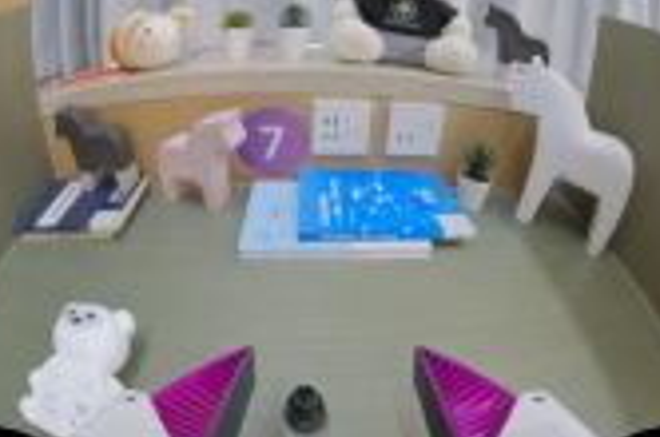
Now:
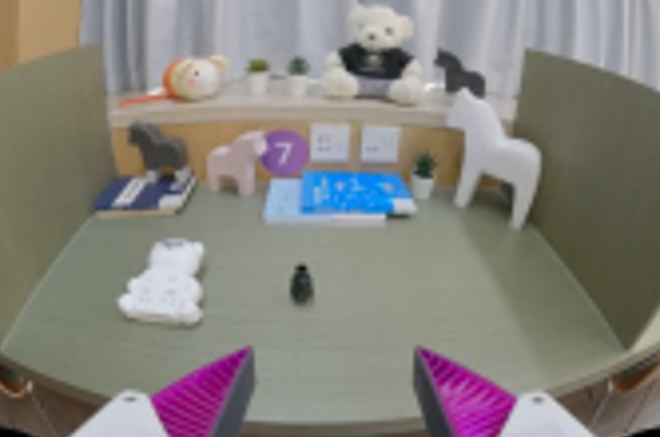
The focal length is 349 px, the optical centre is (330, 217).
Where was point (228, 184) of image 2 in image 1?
[191, 190]
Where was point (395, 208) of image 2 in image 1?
[444, 231]
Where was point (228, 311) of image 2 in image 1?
out of view
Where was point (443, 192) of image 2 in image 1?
[500, 203]
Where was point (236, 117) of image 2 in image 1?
[201, 90]
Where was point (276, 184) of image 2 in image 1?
[260, 190]
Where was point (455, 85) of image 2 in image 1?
[510, 55]
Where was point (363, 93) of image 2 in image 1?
[390, 56]
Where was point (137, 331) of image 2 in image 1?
out of view
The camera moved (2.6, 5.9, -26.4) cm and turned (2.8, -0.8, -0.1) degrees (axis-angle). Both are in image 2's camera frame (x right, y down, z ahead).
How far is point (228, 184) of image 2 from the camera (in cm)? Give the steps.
Same point in image 1: (191, 190)
Lens distortion: too large to triangulate
Depth by eye ≈ 82.1 cm
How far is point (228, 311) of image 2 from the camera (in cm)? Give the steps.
Same point in image 1: out of view, so can't triangulate
Depth by eye ≈ 48.2 cm
